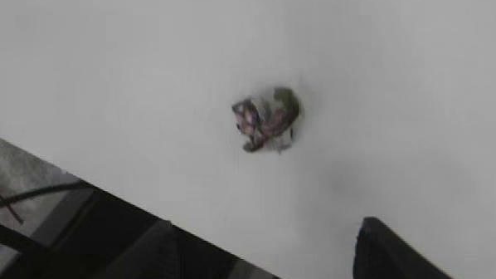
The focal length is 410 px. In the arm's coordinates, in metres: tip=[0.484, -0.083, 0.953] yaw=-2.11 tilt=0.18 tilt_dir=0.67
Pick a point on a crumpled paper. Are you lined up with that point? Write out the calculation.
Crumpled paper: pixel (267, 120)
Going straight down, the gripper lands at: (297, 100)
Error right in the picture ≈ -0.017 m
Error up in the picture ≈ -0.010 m
Picture right, in the arm's axes = (cos(yaw), sin(yaw)) = (cos(-2.11), sin(-2.11)) = (-0.513, -0.858)
Picture up, in the arm's axes = (-sin(yaw), cos(yaw)) = (0.858, -0.513)
Move = error right × picture right + error up × picture up = -0.017 × (-0.513, -0.858) + (-0.010) × (0.858, -0.513) = (0.000, 0.020) m
New position = tip + move = (0.484, -0.083) + (0.000, 0.020) = (0.484, -0.063) m
Length of the move = √(0.000² + 0.020²) = 0.02000 m
Lined up (within 0.02 m)? 0.02000 ≥ 0.02, so no
